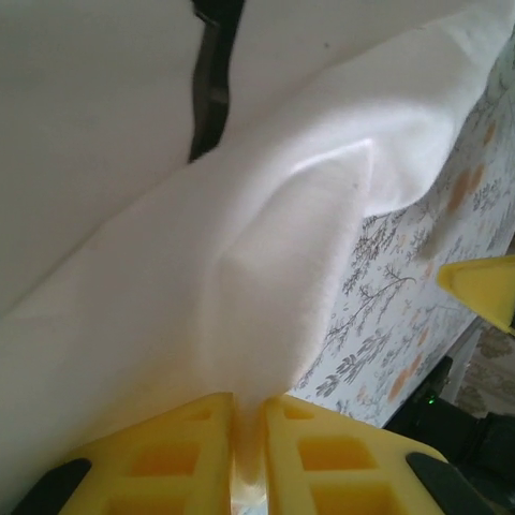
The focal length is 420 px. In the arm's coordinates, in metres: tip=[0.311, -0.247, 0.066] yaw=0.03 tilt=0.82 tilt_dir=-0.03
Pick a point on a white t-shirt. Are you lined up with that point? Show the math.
White t-shirt: at (87, 182)
Spot straight below the gripper: (163, 349)
Gap right in the image ≈ -0.005 m
Gap up in the image ≈ 0.045 m
Image right, in the arm's axes = (cos(yaw), sin(yaw)) = (cos(0.03), sin(0.03)) = (1.000, 0.030)
Image up, in the arm's axes = (-sin(yaw), cos(yaw)) = (-0.030, 1.000)
Move = gap right · image right + gap up · image up = -0.005 · (1.000, 0.030) + 0.045 · (-0.030, 1.000) = (-0.006, 0.045) m
Goal = tip + move = (0.311, -0.247) + (-0.006, 0.045) = (0.305, -0.202) m
Distance to move = √((-0.006)² + 0.045²) = 0.045 m
Lined up (within 0.02 m)? 0.045 ≥ 0.02, so no
